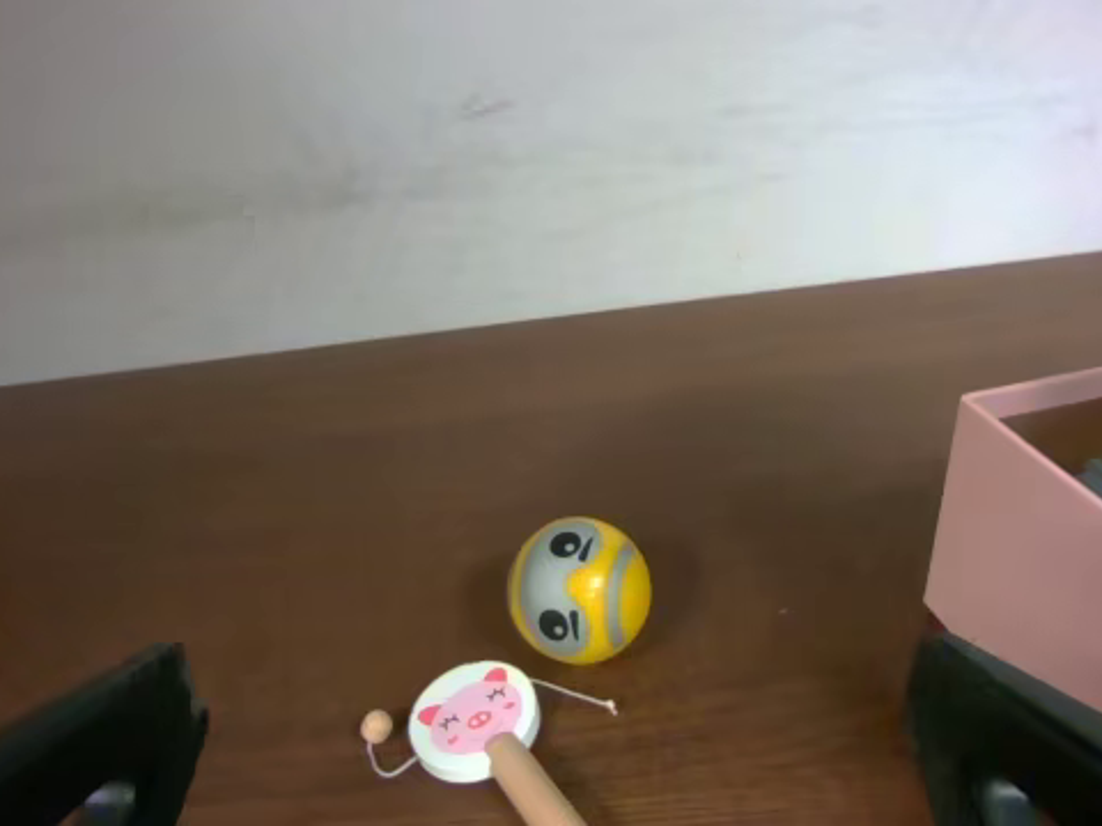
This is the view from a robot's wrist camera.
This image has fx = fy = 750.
Going from the wooden handle seen at (x=524, y=781) to the yellow face ball seen at (x=581, y=572) in camera left/right, up/down and forward/back terms: 2.0 centimeters right, 6.6 centimeters up and 2.6 centimeters forward.
Measured along the camera's axes, the move that sends the pig-faced rattle drum seen at (x=474, y=721) to where the yellow face ball seen at (x=581, y=572) is comes to 4.1 centimeters right, 5.6 centimeters up and 0.2 centimeters forward.
